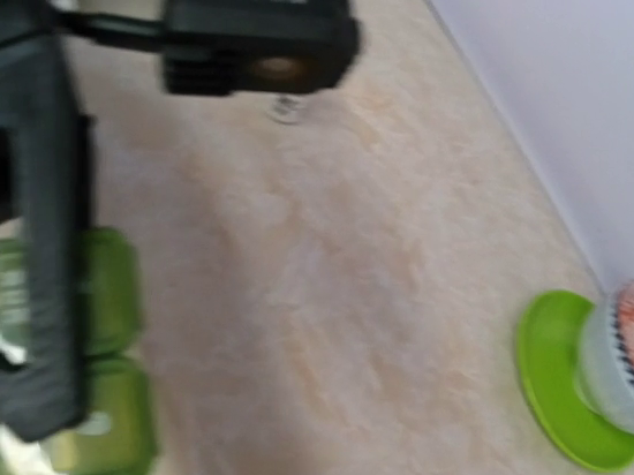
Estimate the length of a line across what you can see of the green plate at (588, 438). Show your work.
Physical span: about 14.1 cm
Edges: (538, 297), (605, 471)
Span in the image = sqrt((605 - 538)^2 + (471 - 297)^2) = 186 px
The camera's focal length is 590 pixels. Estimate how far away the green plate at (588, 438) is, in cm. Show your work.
Distance = focal length * physical span / span in the image = 590 * 14.1 / 186 = 44.7 cm
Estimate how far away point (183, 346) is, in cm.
30.3
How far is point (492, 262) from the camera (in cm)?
46.8
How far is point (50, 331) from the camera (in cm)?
11.0
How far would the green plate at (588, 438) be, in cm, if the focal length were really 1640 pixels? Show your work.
Distance = focal length * physical span / span in the image = 1640 * 14.1 / 186 = 124.3 cm
